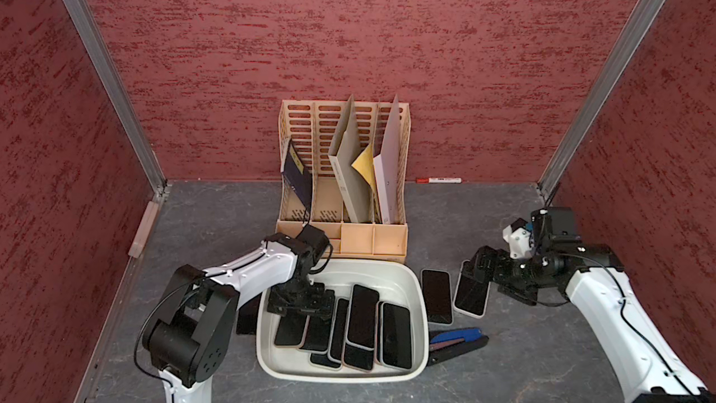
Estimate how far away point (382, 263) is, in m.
0.96
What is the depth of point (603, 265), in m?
0.56
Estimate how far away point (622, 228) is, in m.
0.95
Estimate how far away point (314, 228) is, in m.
0.82
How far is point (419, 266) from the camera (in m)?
1.06
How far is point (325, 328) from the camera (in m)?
0.92
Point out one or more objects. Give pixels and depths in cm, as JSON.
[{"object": "beige plastic file organizer", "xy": [345, 236], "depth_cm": 104.3}]
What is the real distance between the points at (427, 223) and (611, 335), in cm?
66.4
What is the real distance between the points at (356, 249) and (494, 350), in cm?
39.4
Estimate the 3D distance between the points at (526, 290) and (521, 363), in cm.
28.7
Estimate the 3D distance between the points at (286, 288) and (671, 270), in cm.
77.1
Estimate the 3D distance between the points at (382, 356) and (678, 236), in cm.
63.1
